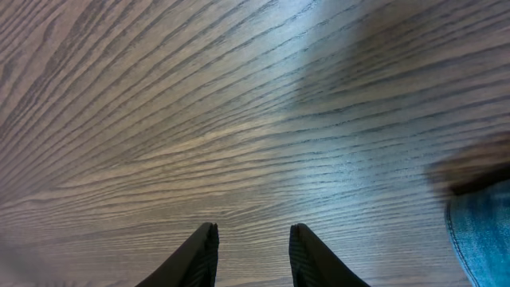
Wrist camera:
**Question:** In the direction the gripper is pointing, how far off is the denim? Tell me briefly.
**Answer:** Approx. 1.4 inches.

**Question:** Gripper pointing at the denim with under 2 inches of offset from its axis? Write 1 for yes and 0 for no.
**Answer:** 0

